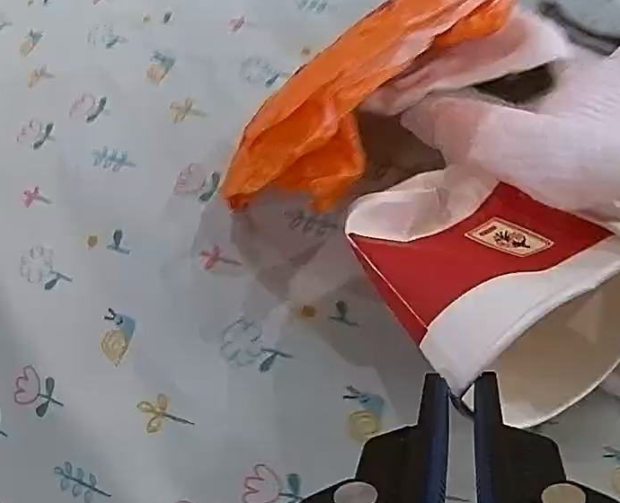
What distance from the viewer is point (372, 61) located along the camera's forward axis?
0.546ft

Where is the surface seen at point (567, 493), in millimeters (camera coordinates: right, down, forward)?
(36, 37, 70)

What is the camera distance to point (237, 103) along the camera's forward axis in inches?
9.86

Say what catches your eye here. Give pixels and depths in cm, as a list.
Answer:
- red-and-white paper cup (504, 282): 12.7 cm

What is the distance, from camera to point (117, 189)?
230 mm

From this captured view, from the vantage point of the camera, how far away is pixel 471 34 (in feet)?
0.620

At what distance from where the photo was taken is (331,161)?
0.567 ft

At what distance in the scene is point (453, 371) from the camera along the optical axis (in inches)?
4.70

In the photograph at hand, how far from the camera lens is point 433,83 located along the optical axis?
20.5 cm

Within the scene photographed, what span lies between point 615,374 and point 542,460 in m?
0.114

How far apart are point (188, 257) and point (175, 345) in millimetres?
35

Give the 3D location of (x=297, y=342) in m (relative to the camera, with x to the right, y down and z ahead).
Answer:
(-0.005, 0.032, 0.197)

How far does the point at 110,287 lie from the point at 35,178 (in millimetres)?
73

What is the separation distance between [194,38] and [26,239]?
0.431ft

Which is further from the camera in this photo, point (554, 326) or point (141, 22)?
point (141, 22)

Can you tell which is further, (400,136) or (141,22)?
(141,22)

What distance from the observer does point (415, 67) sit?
0.205 metres

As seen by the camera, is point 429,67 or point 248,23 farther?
point 248,23
